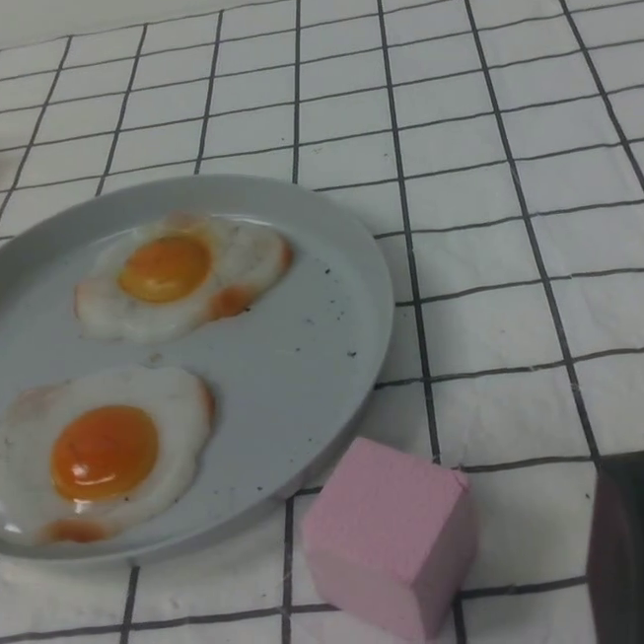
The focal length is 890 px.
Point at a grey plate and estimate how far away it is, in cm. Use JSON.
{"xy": [286, 359], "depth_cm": 32.7}
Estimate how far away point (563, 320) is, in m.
0.315
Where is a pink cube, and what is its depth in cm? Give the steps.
Location: (392, 519)
Opposite edges: (315, 501), (466, 571)
Size in pixels = sqrt((466 - 315)**2 + (571 - 501)**2) = 166 px
True size ~ 4.6 cm
Depth = focal length * true size / size in pixels = 890 * 4.6 / 166 = 24.7 cm
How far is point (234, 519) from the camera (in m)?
0.267
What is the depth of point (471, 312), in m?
0.326
